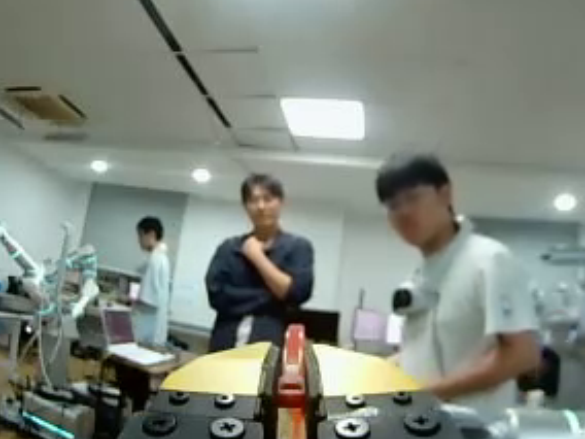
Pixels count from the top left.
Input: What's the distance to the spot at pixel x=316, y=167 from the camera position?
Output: Around 4.19 meters.
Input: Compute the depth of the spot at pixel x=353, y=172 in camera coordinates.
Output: The camera is 4.17 meters from the spot at pixel x=353, y=172.
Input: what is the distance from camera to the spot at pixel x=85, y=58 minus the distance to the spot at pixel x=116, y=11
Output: The spot at pixel x=85, y=58 is farther by 0.55 meters.
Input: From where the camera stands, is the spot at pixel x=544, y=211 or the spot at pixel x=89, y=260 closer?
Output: The spot at pixel x=89, y=260 is the nearer one.
